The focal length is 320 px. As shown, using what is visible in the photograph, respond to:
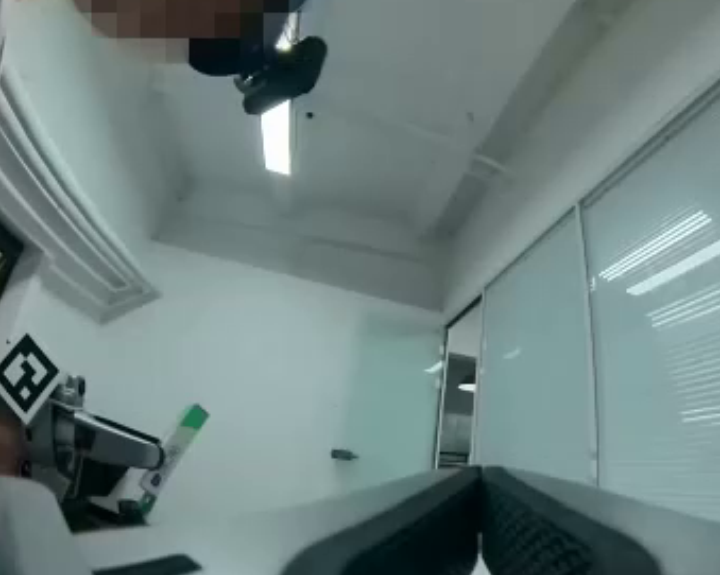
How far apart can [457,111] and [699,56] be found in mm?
1776

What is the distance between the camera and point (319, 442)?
8.880ft

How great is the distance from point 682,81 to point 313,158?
118.87 inches

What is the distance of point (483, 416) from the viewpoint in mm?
1848

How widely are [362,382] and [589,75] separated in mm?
3059

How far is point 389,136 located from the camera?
274.0cm

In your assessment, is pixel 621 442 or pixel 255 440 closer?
pixel 621 442

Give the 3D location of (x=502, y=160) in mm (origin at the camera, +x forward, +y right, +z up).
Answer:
(2618, 1212, 1198)

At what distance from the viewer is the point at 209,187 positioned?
3.79m

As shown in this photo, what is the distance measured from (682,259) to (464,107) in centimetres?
205.3

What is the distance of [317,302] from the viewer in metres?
3.30

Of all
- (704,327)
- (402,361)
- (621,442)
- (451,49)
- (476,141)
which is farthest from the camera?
(402,361)

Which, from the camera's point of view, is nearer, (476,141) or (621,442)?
(621,442)

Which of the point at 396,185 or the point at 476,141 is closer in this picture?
the point at 476,141

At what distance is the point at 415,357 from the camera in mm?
3123

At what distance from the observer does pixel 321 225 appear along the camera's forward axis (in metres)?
3.73

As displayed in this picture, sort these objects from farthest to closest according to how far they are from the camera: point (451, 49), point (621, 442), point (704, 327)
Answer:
point (451, 49) > point (621, 442) > point (704, 327)

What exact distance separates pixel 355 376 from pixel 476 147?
2.31m

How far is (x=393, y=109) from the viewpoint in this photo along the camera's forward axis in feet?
8.09

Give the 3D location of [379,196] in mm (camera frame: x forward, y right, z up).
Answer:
(3451, 172, 970)

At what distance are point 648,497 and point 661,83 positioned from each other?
1703 millimetres

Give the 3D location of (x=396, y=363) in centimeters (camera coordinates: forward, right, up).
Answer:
(307.8, 32.4, -73.7)

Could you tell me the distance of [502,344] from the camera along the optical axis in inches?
73.19
